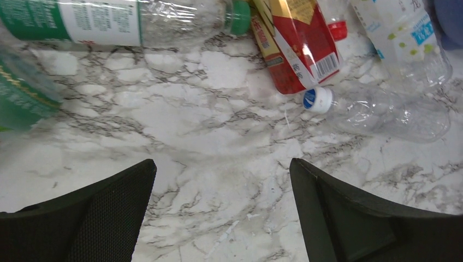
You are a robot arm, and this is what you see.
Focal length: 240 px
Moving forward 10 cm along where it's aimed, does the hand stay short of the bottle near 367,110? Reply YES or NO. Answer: YES
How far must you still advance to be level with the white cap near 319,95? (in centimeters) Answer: ~12.1 cm
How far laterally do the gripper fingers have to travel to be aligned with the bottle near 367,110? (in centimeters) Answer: 20.6 cm to the right
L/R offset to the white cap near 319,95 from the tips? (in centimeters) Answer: 10.4 cm to the right
